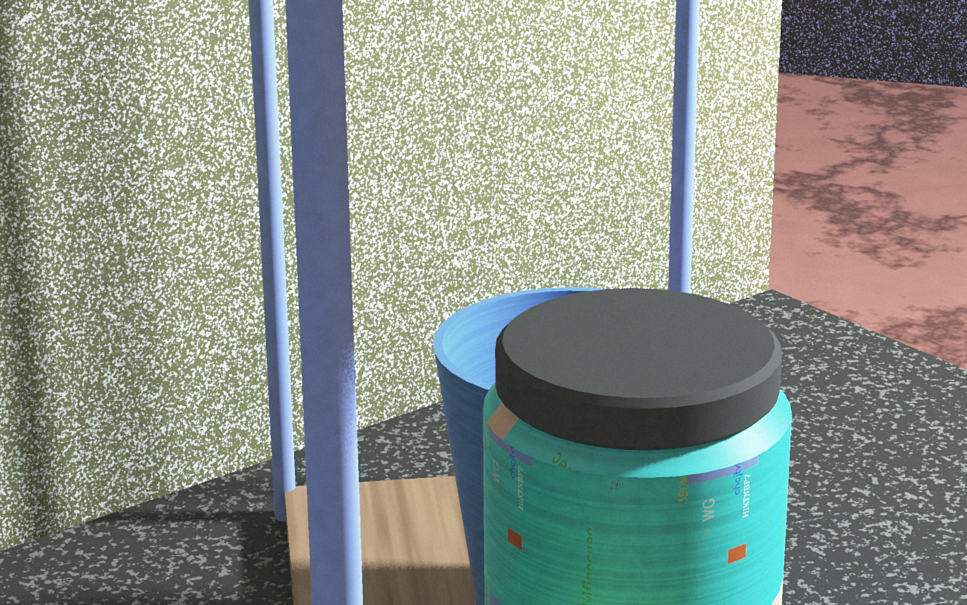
**What is the distance between the jar at x=635, y=454 and the spot at x=30, y=397, measured point to point? I need it in metres.**
0.329

**Depth reading at the spot at x=481, y=324? I need it in metres.**
0.728

**How far away does the jar at x=635, y=454 sit from the point where this was shot? I need it in metres.**
0.557

**Distance between the spot at x=949, y=123 and the spot at x=514, y=337 please
I need it in metres.**
2.803

**How far from the camera would you say the spot at x=189, y=547 is? I need it in metres.**
0.808

**What's the depth of the spot at x=33, y=17 in this frame? I need it in metres.**
0.764

**I need to know which of the spot at x=844, y=259 and the spot at x=30, y=397 is farther from the camera.**
spot at x=844, y=259

